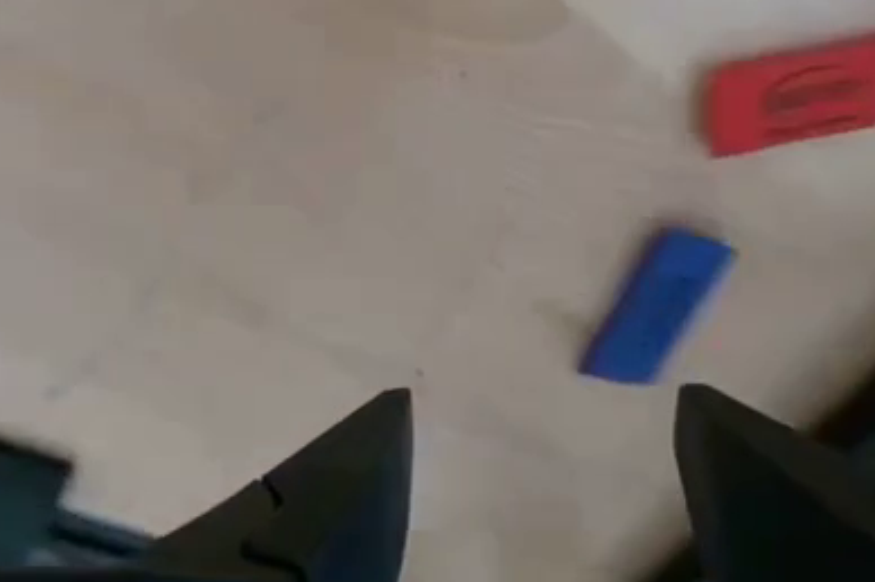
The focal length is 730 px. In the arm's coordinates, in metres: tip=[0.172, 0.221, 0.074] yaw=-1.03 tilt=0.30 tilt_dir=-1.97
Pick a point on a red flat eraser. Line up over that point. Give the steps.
Red flat eraser: pixel (801, 89)
Spot straight below the gripper: (457, 183)
Offset right in the picture ≈ 0.083 m
Offset up in the picture ≈ 0.019 m
Picture right, in the arm's axes = (cos(yaw), sin(yaw)) = (cos(-1.03), sin(-1.03)) = (0.515, -0.857)
Picture up, in the arm's axes = (-sin(yaw), cos(yaw)) = (0.857, 0.515)
Move = offset right * picture right + offset up * picture up = 0.083 * (0.515, -0.857) + 0.019 * (0.857, 0.515) = (0.059, -0.061) m
Goal = tip + move = (0.172, 0.221) + (0.059, -0.061) = (0.231, 0.160) m
Distance to move = sqrt(0.059^2 + (-0.061)^2) = 0.085 m
Lined up before moving (within 0.02 m)? 0.085 >= 0.02, so no
